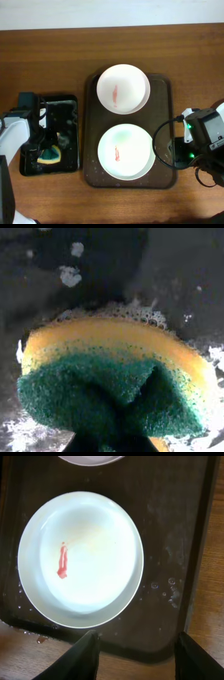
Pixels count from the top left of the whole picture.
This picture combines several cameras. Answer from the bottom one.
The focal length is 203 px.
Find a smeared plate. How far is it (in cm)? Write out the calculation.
Location: (94, 562)
Opposite edges: (80, 491), (80, 627)
Apparent span = 627 - 491 = 136 px
True span ≈ 19.2 cm
Depth = focal length × true span / apparent span = 203 × 19.2 / 136 = 28.7 cm
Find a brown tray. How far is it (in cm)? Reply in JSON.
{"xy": [187, 549], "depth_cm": 26.9}
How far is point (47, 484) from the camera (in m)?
0.31
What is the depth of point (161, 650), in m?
0.27
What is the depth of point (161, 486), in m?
0.28
